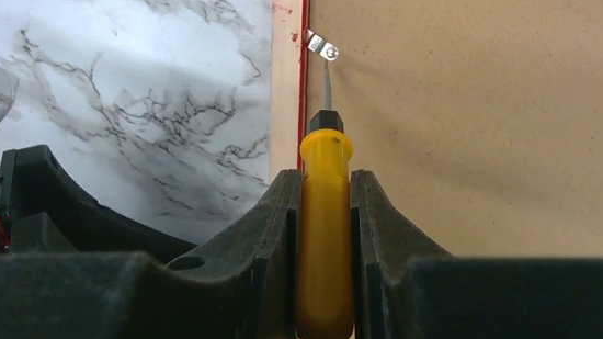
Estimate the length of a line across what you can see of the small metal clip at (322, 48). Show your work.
Physical size ≈ 1.9 cm
Endpoints: (307, 38), (337, 58)
Size in pixels = √((337 − 307)² + (58 − 38)²) = 36 px
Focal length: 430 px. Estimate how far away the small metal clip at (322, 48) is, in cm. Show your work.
Distance from the camera = focal length × physical size ÷ size in pixels = 430 × 1.9 ÷ 36 = 22.7 cm
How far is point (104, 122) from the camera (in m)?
0.264
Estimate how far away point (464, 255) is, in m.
0.223
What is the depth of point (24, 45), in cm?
26.6
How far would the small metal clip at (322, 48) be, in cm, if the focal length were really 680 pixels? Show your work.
Distance from the camera = focal length × physical size ÷ size in pixels = 680 × 1.9 ÷ 36 = 35.9 cm
